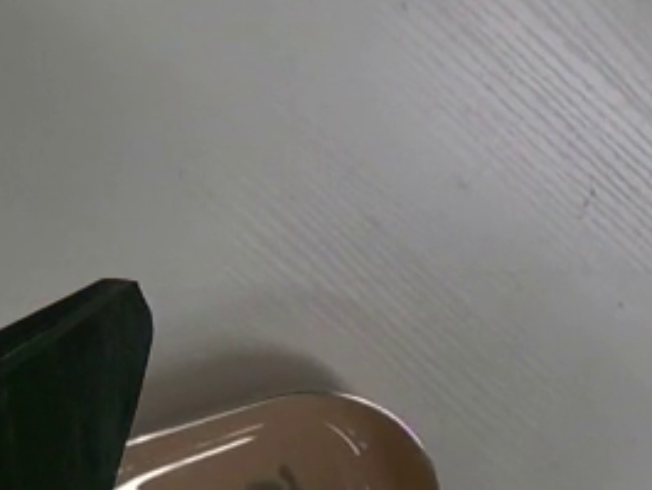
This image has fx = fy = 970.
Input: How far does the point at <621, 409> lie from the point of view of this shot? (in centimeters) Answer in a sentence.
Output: The point at <621, 409> sits about 37.6 centimeters away.
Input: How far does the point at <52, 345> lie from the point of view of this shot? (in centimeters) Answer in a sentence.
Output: The point at <52, 345> sits about 12.4 centimeters away.
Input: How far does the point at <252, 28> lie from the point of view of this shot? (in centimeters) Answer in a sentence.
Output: The point at <252, 28> sits about 31.8 centimeters away.
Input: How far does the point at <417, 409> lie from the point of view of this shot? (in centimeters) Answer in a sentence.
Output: The point at <417, 409> sits about 36.4 centimeters away.
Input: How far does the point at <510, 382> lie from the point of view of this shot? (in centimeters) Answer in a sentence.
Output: The point at <510, 382> sits about 36.6 centimeters away.
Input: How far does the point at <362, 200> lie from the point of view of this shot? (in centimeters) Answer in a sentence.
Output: The point at <362, 200> sits about 33.8 centimeters away.
